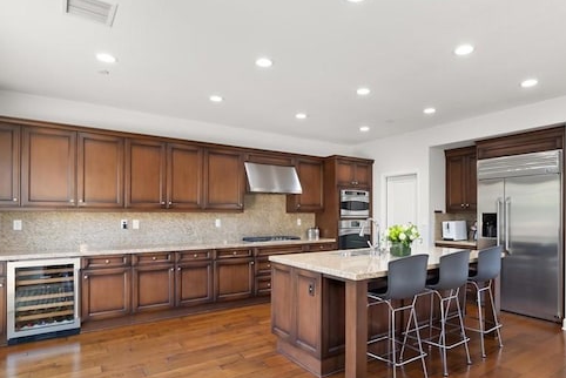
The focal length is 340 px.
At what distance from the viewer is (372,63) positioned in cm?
319

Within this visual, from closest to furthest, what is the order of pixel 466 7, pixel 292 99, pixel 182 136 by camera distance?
pixel 466 7 → pixel 292 99 → pixel 182 136

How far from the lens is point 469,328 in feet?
11.6

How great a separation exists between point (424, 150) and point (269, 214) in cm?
285

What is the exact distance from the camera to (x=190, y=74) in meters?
3.65

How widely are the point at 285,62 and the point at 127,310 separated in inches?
133

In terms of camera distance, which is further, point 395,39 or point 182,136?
point 182,136

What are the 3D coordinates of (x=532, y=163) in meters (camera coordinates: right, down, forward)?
(3.24, -0.33, 4.15)

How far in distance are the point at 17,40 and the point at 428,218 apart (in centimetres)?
537

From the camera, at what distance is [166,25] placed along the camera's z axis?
2.71 m

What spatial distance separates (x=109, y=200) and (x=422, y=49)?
3946mm

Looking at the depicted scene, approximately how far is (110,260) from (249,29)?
10.1 feet

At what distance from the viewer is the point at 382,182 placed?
6352mm

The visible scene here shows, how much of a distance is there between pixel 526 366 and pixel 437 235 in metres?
2.97

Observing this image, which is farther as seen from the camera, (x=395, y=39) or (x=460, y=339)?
(x=460, y=339)

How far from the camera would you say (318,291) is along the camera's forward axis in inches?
110

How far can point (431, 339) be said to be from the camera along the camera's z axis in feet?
11.2

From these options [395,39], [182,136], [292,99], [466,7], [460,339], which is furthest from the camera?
[182,136]

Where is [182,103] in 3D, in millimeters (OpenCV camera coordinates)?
(-1258, -1079, 4649)

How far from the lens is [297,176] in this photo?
598 cm

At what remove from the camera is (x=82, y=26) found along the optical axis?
2.79m

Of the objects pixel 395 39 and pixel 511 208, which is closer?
pixel 395 39

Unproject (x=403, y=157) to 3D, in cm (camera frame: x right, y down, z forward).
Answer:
(216, -55, 595)
